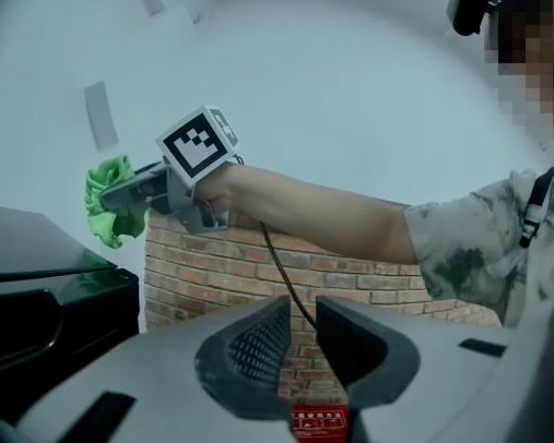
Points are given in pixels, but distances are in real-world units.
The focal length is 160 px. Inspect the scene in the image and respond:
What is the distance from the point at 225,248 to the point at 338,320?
0.56 m

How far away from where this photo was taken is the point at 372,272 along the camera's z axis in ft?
1.81

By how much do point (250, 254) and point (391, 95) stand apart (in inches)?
32.62

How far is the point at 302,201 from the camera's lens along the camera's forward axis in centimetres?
20.8

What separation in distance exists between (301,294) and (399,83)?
96.7 centimetres

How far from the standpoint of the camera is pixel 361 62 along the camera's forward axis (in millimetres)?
468

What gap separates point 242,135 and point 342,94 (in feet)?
1.26

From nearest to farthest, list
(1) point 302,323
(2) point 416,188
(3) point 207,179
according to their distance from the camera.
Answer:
1. (3) point 207,179
2. (2) point 416,188
3. (1) point 302,323

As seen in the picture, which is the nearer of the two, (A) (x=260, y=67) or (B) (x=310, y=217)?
(B) (x=310, y=217)

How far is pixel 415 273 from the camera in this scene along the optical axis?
0.54 m

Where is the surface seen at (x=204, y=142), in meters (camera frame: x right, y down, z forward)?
(-0.079, -0.083, 0.162)

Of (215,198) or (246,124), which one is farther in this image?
(246,124)

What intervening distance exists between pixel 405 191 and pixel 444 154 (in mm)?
298

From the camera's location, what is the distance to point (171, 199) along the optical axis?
18.0 centimetres

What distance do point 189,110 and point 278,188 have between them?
20.96 inches

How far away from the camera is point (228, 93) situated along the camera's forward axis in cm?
48.0

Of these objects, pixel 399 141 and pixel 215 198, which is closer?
pixel 215 198

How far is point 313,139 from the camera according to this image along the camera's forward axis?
0.45 m

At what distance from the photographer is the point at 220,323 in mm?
73

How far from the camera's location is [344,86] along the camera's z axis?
461mm

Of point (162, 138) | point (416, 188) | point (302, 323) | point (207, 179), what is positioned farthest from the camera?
point (302, 323)

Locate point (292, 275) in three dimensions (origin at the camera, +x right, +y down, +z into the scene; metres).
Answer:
(0.051, 0.192, 0.571)

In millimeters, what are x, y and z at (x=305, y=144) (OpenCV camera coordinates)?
(80, -228, 452)
